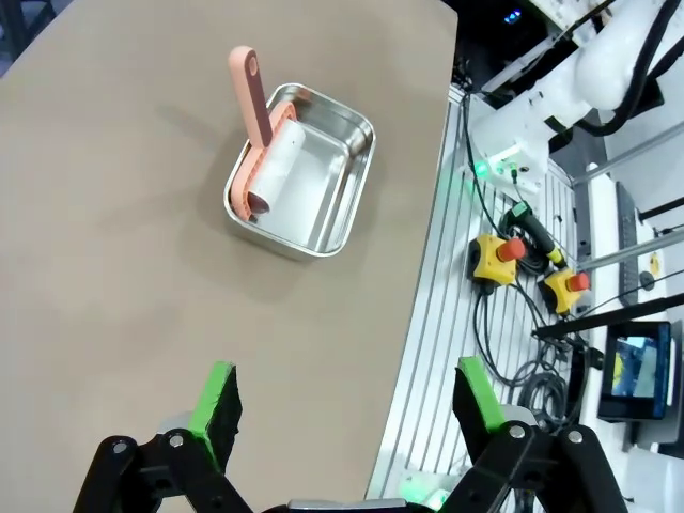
Q: how far between the steel pan seen at (x=301, y=172) and the pink-handled roller seen at (x=259, y=140)
[1] 10.0 cm
[2] 14.4 cm
A: 1
Q: how far between the spot at pixel (x=63, y=276) and the table seen at (x=129, y=246)
[1] 57.4 cm
[2] 29.1 cm
[3] 14.8 cm
[4] 7.5 cm
A: 4
Q: how far between the spot at pixel (x=357, y=158) and the spot at pixel (x=400, y=339)
[1] 21.4 cm
[2] 85.2 cm
[3] 53.8 cm
[4] 33.9 cm
A: 1
Q: how far between the spot at pixel (x=348, y=445) and the spot at pixel (x=672, y=205)
[1] 130.3 cm
[2] 71.5 cm
[3] 39.2 cm
A: 1
